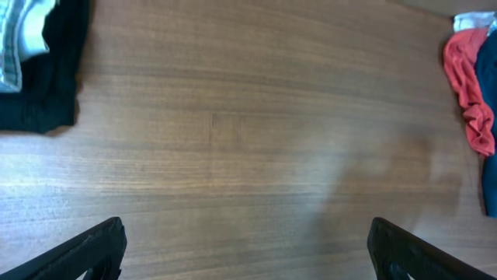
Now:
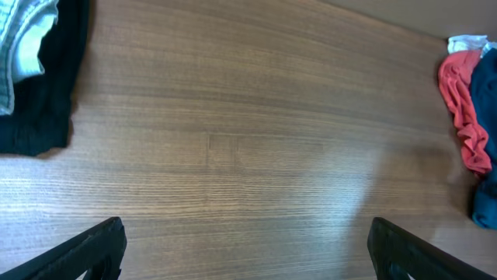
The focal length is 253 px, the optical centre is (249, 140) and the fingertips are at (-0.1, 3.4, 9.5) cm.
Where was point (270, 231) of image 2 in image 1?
[272, 206]
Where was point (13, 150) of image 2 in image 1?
[23, 127]
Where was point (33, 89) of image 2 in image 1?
[39, 68]
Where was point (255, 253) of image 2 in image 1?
[258, 227]
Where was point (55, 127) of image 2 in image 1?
[61, 106]
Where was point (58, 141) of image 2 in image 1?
[65, 120]
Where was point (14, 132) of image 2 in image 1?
[23, 110]
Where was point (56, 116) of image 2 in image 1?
[62, 95]
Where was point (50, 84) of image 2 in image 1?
[55, 64]
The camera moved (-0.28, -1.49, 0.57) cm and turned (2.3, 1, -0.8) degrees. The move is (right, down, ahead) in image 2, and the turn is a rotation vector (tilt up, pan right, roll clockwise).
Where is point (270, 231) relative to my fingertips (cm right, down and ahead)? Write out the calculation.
Same point in image 1: (272, 206)
Lens distortion: small
Corrected for the turn = (272, 206) rotated by (-2.3, -1, 0.8) degrees = (267, 217)
Disparity in y = 217 - 231 = -14 px
Pixels from centre = 217 - 140 = 77 px
Depth = (focal length * move down - pixels from centre * move ahead) / disparity = (253 * (-1.49) - 77 * 0.57) / (-14) = (-376.97 - 43.89) / (-14) = -420.86 / (-14) = 30.1 cm
Right of the camera = (x - centre x) * depth / focal length = (270 - 249) * 30.1 / 253 = 2.5 cm
Down from the camera = (y - centre y) * depth / focal length = (231 - 140) * 30.1 / 253 = 10.8 cm
From the fingertips = (right, down, depth) - fingertips = (2.5, 10.8, 30.1) - (-0.1, 3.4, 9.5) = (2.6, 7.4, 20.6) cm
Would the fingertips close on that exact spot? no
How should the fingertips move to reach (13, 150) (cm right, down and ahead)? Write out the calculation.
Same point in image 1: (23, 127)
Lens distortion: small
Corrected for the turn = (23, 127) rotated by (-2.3, -1, 0.8) degrees = (15, 134)
Disparity in y = 134 - 150 = -16 px
Pixels from centre = 134 - 140 = -6 px
Depth = (focal length * move down - pixels from centre * move ahead) / disparity = (253 * (-1.49) - (-6) * 0.57) / (-16) = (-376.97 - (-3.42)) / (-16) = -373.55 / (-16) = 23.3 cm
Right of the camera ≈ -22.0 cm
Down from the camera ≈ 0.9 cm
From the fingertips = (right, down, depth) - fingertips = (-22.0, 0.9, 23.3) - (-0.1, 3.4, 9.5) = (-21.9, -2.5, 13.8) cm
Would the fingertips close on that exact spot? no
